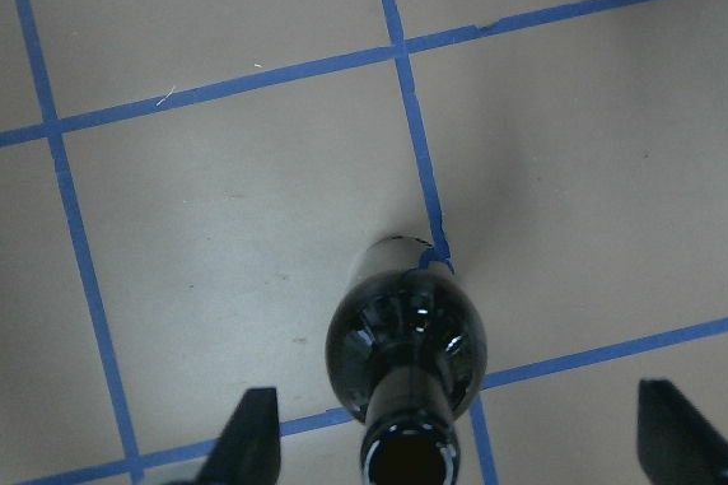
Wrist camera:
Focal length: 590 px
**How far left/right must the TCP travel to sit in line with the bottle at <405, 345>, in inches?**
left by 0.6

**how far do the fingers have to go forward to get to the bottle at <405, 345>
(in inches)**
3.0

